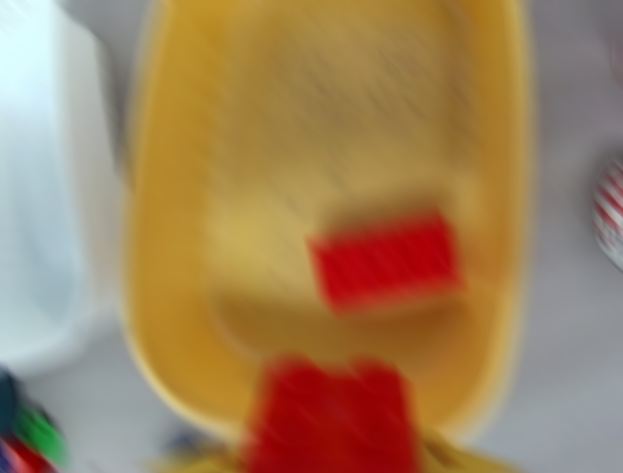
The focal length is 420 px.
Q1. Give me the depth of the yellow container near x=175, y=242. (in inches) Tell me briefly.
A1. Estimated at 7.8 in.

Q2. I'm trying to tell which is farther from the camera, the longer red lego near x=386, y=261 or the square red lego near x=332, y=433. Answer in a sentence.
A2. That would be the longer red lego.

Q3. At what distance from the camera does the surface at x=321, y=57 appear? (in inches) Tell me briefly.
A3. 8.1 in from the camera.

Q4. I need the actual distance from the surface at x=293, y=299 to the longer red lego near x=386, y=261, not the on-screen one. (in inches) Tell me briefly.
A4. Close to 2.4 in.

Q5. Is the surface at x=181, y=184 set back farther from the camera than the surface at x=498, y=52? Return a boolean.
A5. true

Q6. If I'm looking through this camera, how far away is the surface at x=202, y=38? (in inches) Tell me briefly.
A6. Maybe 7.6 in.

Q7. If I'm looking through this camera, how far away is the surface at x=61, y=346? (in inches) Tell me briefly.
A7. 7.2 in or so.

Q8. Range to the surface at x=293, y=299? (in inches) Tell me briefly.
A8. About 8.4 in from the camera.

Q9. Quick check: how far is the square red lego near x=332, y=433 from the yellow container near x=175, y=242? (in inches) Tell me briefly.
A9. Straight line: 5.9 in.

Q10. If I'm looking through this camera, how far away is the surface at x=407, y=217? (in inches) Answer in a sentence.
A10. It's roughly 7.8 in from the lens.

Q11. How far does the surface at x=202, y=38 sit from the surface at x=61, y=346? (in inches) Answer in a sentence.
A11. My estimate is 7.0 in.

